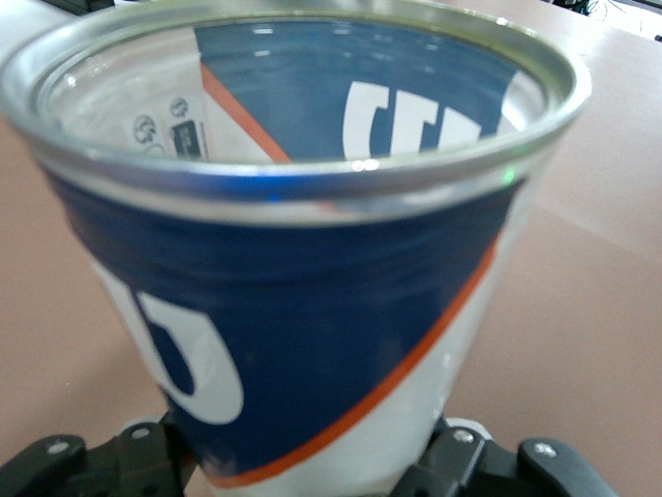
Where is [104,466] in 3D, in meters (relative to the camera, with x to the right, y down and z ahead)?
(-0.059, 0.055, 0.102)

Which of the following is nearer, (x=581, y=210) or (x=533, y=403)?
(x=533, y=403)

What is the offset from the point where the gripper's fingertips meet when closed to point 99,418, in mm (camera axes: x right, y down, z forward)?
(-116, 27, 51)

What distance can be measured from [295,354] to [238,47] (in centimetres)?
12.5

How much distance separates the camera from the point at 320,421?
0.100 metres

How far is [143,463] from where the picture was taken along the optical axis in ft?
0.315

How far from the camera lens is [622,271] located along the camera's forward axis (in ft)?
1.173

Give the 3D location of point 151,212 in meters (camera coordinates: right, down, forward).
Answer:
(-0.037, -0.008, 0.080)

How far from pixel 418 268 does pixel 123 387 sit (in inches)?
8.07

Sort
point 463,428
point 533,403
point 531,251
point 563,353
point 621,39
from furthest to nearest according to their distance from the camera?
point 621,39, point 531,251, point 563,353, point 533,403, point 463,428

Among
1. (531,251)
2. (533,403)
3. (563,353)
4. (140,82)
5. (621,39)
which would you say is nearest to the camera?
(140,82)

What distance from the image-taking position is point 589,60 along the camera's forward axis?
73.5 cm

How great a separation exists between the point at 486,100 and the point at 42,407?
264 millimetres

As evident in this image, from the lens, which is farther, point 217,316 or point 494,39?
point 494,39

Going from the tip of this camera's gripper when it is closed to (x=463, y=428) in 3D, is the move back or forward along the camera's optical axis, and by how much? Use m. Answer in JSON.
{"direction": "back", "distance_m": 0.051}

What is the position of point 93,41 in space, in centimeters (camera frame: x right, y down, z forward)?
(-7.8, -6.9, 12.9)

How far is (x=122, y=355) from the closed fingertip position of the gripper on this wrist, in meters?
0.140

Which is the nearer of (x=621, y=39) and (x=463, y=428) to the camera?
(x=463, y=428)

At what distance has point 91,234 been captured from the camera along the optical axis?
90 mm

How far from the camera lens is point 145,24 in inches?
5.47

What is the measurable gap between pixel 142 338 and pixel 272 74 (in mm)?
114

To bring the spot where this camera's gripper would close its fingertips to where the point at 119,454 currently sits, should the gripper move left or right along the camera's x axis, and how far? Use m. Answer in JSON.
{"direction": "left", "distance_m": 0.045}

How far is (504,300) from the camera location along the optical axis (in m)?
0.314

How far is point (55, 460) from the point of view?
3.86 inches

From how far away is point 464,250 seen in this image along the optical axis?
0.111 metres

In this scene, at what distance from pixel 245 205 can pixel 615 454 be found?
0.286m

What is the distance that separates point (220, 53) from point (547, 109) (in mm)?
120
